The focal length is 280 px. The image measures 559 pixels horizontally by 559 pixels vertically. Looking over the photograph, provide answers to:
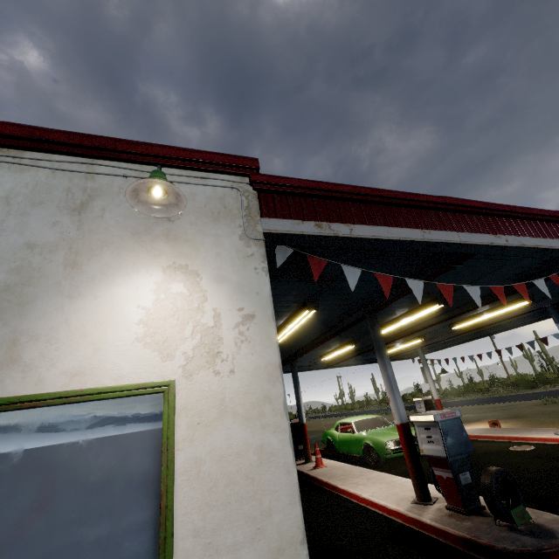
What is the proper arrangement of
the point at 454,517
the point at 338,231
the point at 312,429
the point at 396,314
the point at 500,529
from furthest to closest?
the point at 312,429, the point at 396,314, the point at 454,517, the point at 500,529, the point at 338,231

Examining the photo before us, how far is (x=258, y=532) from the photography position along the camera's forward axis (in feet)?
6.34

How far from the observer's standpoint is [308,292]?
5.78 meters

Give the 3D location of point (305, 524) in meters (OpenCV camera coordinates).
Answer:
(0.53, 5.08, 5.79)

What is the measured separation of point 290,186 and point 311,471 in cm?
970

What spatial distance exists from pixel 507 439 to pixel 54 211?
14385 mm

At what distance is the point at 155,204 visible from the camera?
7.98ft

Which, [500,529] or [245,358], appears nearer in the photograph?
[245,358]

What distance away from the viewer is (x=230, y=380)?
7.60 feet

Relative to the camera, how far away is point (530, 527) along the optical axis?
3.99m

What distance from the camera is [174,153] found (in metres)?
3.12

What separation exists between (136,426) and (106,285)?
3.79 feet

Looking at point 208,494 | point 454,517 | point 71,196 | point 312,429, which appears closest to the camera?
point 208,494

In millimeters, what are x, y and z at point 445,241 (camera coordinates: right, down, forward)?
(2364, -540, 3971)

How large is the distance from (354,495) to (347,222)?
6.69 m

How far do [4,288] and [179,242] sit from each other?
1344mm

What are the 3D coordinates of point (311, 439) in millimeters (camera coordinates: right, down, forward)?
(2276, 11442, 19953)

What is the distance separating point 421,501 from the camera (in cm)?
538

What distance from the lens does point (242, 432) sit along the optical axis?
2.17 metres

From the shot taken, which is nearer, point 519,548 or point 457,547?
point 519,548

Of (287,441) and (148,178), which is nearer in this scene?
(148,178)

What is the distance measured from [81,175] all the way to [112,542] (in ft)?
9.81

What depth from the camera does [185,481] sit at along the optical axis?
6.36ft
